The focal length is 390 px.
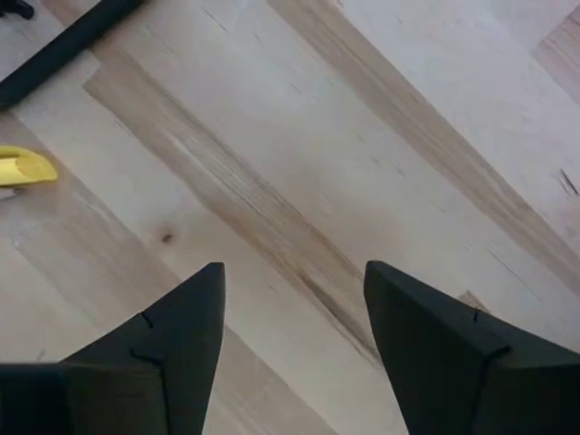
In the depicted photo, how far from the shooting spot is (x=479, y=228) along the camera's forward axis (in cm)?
17.7

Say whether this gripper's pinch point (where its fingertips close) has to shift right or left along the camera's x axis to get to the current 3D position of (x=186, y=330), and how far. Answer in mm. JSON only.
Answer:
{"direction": "left", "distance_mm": 22}

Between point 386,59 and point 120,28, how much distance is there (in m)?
0.116

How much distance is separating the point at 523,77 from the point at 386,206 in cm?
8.0

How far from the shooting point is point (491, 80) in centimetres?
17.2

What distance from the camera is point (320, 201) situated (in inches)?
6.85

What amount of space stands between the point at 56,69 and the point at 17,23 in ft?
0.092

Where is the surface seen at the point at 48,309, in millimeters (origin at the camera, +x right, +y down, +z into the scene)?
(-110, 42, 173)

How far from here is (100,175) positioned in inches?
6.71

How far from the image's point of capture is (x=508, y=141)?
0.174 m

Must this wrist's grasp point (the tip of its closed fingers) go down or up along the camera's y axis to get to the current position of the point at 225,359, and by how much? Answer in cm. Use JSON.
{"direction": "down", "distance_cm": 4.6}

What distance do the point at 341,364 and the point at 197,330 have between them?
0.122 meters

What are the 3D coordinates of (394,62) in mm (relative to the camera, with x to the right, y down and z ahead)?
(45, -66, 171)

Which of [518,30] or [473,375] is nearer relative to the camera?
[473,375]

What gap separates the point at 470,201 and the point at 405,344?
111 millimetres

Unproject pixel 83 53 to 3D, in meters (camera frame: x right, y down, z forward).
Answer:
(-0.090, -0.072, 0.167)

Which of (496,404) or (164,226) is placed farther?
(164,226)

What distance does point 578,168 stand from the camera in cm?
17.6

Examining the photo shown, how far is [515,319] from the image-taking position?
18.0 centimetres

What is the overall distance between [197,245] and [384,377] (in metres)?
0.103

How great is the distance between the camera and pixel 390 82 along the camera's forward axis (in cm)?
17.1

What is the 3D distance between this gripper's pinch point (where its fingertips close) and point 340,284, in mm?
70

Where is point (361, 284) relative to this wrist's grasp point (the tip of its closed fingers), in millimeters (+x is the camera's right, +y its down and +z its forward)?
(27, 11, 67)

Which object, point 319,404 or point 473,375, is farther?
point 319,404

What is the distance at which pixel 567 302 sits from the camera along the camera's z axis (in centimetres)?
18.0
